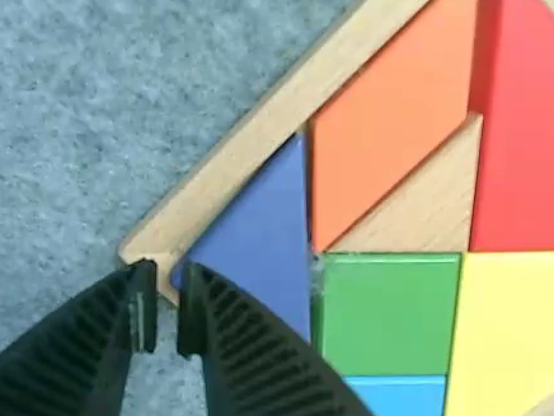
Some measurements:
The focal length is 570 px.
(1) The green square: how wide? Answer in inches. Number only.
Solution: 1.4
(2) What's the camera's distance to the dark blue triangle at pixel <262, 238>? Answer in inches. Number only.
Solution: 5.4
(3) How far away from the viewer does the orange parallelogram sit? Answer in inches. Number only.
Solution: 5.3
